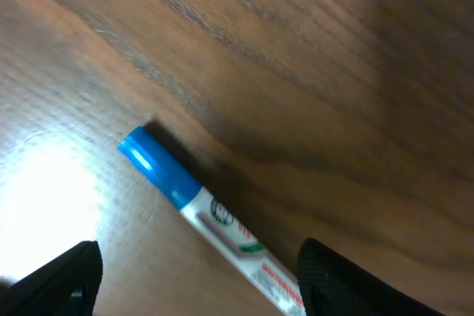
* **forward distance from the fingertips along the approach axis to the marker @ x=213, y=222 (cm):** 3
